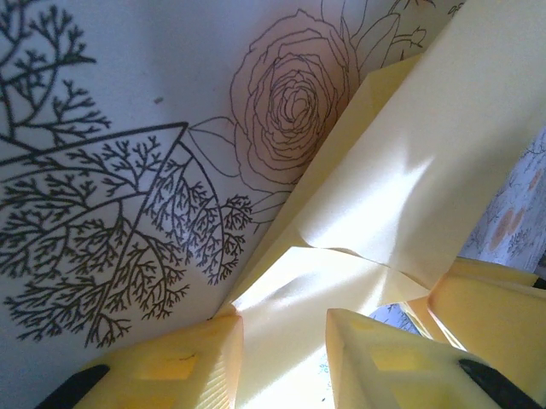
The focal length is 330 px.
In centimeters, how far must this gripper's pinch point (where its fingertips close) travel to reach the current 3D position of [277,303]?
0.7

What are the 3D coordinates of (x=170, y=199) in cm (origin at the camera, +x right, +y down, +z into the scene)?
(-2.1, -0.1, 6.5)

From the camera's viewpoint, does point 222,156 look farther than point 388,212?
No

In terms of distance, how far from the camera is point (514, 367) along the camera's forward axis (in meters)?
0.095

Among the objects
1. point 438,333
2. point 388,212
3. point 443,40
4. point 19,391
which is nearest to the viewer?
point 19,391

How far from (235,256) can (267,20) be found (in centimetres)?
5.3

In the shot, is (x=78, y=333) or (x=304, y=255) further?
(x=304, y=255)

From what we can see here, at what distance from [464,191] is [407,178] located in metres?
0.042

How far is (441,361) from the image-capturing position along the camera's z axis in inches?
2.46

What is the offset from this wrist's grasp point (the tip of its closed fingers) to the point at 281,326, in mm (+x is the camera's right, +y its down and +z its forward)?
(0, 4, 11)

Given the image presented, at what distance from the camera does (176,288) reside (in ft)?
0.245

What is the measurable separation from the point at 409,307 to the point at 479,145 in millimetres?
72

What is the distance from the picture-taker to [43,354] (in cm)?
6.0

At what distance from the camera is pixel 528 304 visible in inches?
3.84

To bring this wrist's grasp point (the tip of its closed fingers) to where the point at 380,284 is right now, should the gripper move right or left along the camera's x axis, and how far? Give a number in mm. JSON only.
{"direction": "right", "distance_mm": 40}

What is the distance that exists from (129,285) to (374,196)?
70 mm

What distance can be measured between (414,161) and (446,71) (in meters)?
0.027

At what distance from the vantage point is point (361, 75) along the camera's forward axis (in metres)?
0.088

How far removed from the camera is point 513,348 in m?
0.097

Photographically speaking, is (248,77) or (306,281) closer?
(248,77)

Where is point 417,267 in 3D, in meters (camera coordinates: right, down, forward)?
(0.058, 0.026, 0.136)

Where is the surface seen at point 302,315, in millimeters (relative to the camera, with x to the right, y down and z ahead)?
(9, 36, 109)

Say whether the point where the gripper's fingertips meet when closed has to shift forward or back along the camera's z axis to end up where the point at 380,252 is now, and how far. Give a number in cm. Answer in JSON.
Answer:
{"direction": "forward", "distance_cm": 2.6}

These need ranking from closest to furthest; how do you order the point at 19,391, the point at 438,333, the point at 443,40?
the point at 19,391 → the point at 443,40 → the point at 438,333

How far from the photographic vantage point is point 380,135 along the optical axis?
0.292 ft

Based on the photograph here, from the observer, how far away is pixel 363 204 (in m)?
0.098

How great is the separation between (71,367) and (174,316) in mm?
22
